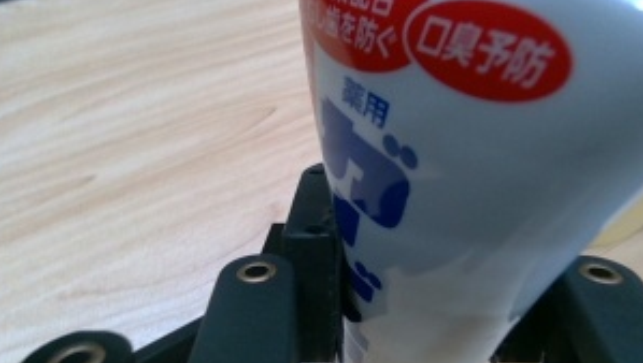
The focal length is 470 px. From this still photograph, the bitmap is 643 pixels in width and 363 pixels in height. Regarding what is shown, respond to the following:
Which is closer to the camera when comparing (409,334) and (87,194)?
(409,334)

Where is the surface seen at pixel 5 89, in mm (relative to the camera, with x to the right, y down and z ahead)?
(-179, -53, 276)

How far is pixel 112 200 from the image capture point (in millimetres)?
230

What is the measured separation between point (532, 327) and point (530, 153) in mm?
45

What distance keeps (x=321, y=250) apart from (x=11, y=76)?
28.2 cm

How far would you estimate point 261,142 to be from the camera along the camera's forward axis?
24.9 centimetres

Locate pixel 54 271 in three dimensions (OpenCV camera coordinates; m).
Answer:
(-0.114, 0.039, 0.209)

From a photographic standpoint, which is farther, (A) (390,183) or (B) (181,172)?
(B) (181,172)

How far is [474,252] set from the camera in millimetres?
62

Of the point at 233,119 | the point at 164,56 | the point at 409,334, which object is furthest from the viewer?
the point at 164,56

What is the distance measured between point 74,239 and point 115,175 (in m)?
0.037

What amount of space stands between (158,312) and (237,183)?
69mm

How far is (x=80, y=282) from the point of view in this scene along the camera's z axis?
20.6cm

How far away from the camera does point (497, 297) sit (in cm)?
6.8

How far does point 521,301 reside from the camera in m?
0.069

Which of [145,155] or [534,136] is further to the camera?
[145,155]

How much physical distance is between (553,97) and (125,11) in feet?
1.085

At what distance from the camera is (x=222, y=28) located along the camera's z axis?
307mm

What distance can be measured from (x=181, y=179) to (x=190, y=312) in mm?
69

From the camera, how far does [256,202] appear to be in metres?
0.227

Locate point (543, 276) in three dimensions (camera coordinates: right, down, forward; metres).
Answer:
(0.031, 0.013, 0.063)

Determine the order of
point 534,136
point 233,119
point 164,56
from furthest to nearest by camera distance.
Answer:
1. point 164,56
2. point 233,119
3. point 534,136

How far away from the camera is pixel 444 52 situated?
0.151 feet
